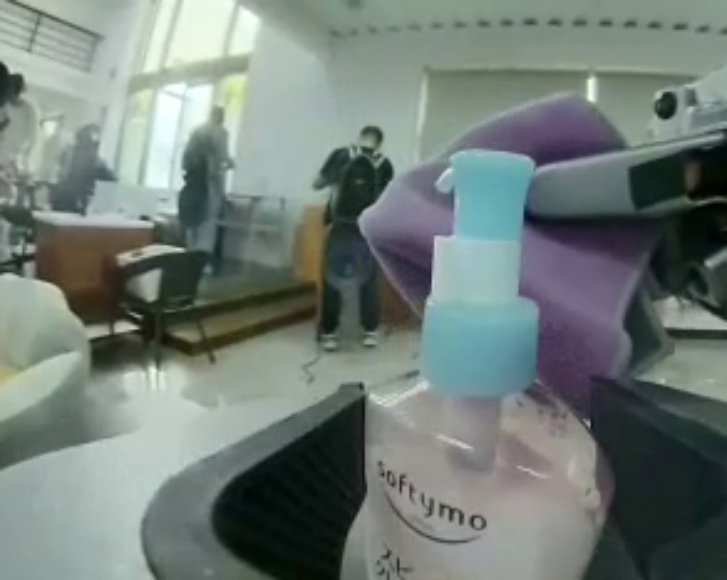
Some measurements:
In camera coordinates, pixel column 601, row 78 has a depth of 2.67 meters.
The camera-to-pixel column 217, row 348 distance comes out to 2.56 meters.
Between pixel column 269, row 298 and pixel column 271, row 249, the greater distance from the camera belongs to pixel column 271, row 249.
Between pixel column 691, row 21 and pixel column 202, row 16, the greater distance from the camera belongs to pixel column 202, row 16.
